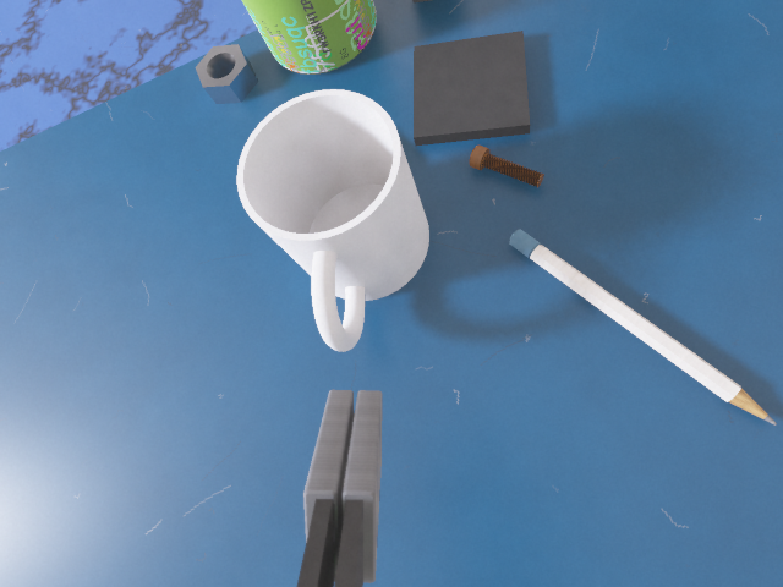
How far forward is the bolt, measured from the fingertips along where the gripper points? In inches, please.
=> 6.8 in forward.
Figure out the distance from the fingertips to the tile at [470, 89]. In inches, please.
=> approx 9.1 in
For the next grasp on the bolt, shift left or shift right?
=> Right, that's it.
